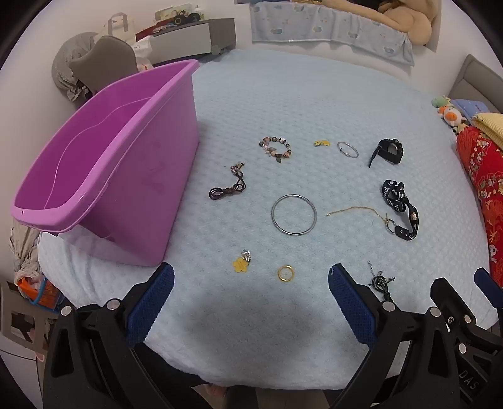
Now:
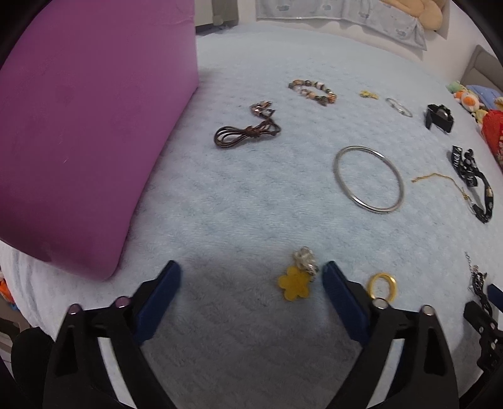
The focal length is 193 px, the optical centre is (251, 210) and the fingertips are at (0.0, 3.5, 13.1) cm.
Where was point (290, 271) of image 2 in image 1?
[238, 259]
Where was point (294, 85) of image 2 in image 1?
[263, 142]
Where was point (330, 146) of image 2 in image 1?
[273, 196]
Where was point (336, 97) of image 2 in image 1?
[291, 152]
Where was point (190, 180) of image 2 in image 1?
[198, 217]
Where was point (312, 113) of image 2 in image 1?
[269, 170]
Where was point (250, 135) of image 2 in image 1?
[227, 193]
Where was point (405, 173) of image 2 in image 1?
[322, 210]
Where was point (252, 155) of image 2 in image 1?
[228, 204]
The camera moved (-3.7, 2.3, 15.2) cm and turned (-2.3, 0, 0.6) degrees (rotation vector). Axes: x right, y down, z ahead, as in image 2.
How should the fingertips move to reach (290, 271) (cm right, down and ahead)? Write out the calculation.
In image 1: (238, 259)
Lens distortion: small
Without the rotation = (238, 259) rotated by (2.3, 0, -0.6) degrees = (239, 251)
Shift in x = 239 - 290 = -51 px
Pixels from centre = 239 - 251 = -12 px
Depth = (focal length × move right - pixels from centre × move ahead) / shift = (193 × (-3.7) - (-12) × 15.2) / (-51) = (-714.1 - (-182.4)) / (-51) = -531.7 / (-51) = 10.4 cm
Right of the camera = (x - centre x) × depth / focal length = (290 - 251) × 10.4 / 193 = 2.1 cm
Down from the camera = (y - centre y) × depth / focal length = (271 - 210) × 10.4 / 193 = 3.3 cm
From the fingertips = (right, down, depth) - fingertips = (2.1, 3.3, 10.4) - (0.0, 3.5, 13.1) = (2.1, -0.2, -2.7) cm
Would the fingertips close on that exact spot? maybe
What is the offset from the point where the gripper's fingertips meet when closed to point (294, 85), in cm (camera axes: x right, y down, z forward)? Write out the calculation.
In image 1: (263, 142)
Lens distortion: too large to triangulate
Estimated depth ≈ 22.9 cm
Right of the camera ≈ 6.1 cm
Down from the camera ≈ -17.9 cm
From the fingertips = (right, down, depth) - fingertips = (6.1, -17.9, 22.9) - (0.0, 3.5, 13.1) = (6.1, -21.4, 9.8) cm
Would the fingertips close on that exact spot? no
